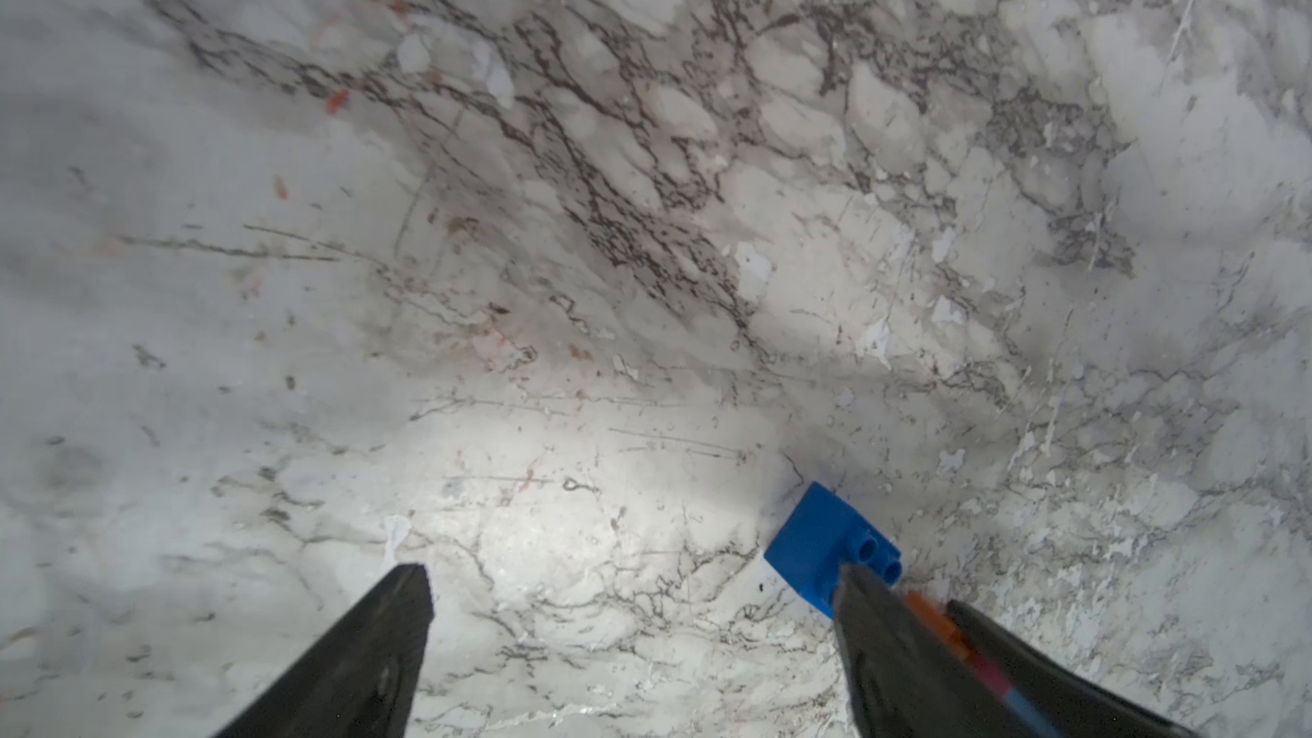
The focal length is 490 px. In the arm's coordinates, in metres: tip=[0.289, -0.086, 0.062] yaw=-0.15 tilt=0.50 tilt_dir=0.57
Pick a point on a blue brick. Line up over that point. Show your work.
Blue brick: at (824, 544)
Spot straight below the gripper: (554, 464)
Error right in the image ≈ 0.091 m
Error up in the image ≈ -0.038 m
Image right, in the arm's axes = (cos(yaw), sin(yaw)) = (cos(-0.15), sin(-0.15)) = (0.989, -0.149)
Image up, in the arm's axes = (-sin(yaw), cos(yaw)) = (0.149, 0.989)
Move = error right × image right + error up × image up = 0.091 × (0.989, -0.149) + (-0.038) × (0.149, 0.989) = (0.084, -0.051) m
New position = tip + move = (0.289, -0.086) + (0.084, -0.051) = (0.373, -0.137) m
Distance to move = √(0.084² + (-0.051)²) = 0.098 m
Lined up to begin with (within 0.02 m)? 0.098 ≥ 0.02, so no
